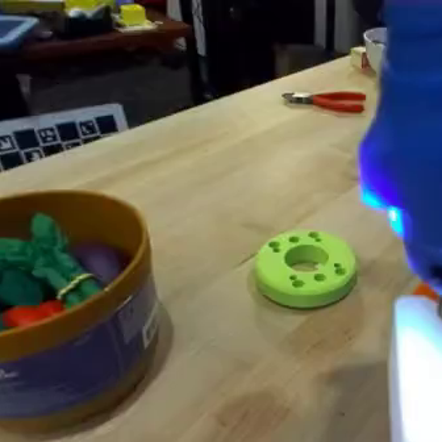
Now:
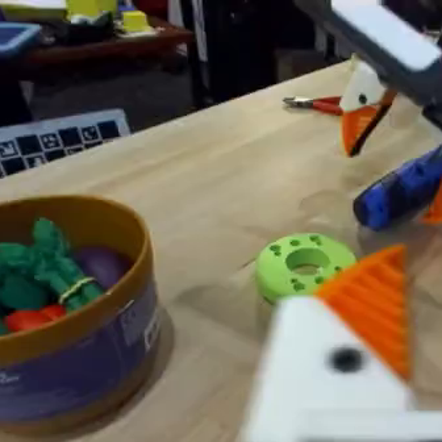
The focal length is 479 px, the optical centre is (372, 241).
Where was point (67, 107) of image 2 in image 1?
[65, 101]
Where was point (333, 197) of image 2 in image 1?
[333, 194]
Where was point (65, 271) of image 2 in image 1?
[63, 267]
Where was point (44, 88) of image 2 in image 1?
[41, 82]
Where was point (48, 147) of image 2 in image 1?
[45, 142]
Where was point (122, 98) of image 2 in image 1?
[120, 92]
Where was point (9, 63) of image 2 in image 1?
[6, 57]
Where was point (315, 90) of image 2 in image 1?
[314, 85]
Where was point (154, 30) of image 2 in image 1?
[152, 24]
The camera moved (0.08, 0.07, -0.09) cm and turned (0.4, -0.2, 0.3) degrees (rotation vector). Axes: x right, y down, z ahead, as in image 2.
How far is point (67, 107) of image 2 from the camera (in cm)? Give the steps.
Match in image 1: (65, 101)
Lens distortion: small
With the camera's turn undone = (65, 101) rotated by (-0.4, 0.2, -0.3) degrees = (67, 107)
Shift in x = 67 − 67 = 0 px, too small to triangulate
Depth by eye ≈ 293.7 cm
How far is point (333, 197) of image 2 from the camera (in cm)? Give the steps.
Match in image 1: (333, 194)
Lens distortion: small
With the camera's turn undone = (333, 194) rotated by (-0.4, 0.2, -0.3) degrees = (334, 198)
Shift in x = 334 − 333 = 1 px, too small to triangulate
Depth by eye ≈ 54.2 cm
